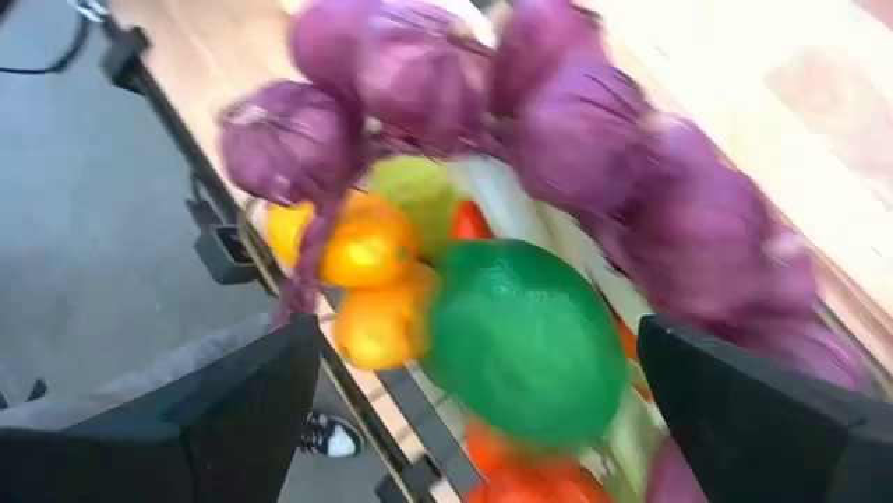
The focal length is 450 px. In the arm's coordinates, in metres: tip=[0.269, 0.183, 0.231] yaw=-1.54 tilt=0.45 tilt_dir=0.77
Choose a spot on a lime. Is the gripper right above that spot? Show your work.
Lime: at (523, 340)
Where the gripper would land: (521, 303)
Gap right in the picture ~ 0.002 m
Gap up in the picture ~ -0.012 m
Picture right, in the arm's axes = (cos(yaw), sin(yaw)) = (cos(-1.54), sin(-1.54)) = (0.031, -1.000)
Picture up, in the arm's axes = (-sin(yaw), cos(yaw)) = (1.000, 0.031)
Move = gap right * picture right + gap up * picture up = 0.002 * (0.031, -1.000) + (-0.012) * (1.000, 0.031) = (-0.012, -0.002) m
New position = tip + move = (0.269, 0.183) + (-0.012, -0.002) = (0.257, 0.181) m
Distance to move = sqrt((-0.012)**2 + (-0.002)**2) = 0.012 m
Lined up (within 0.02 m)? 0.012 < 0.02, so yes
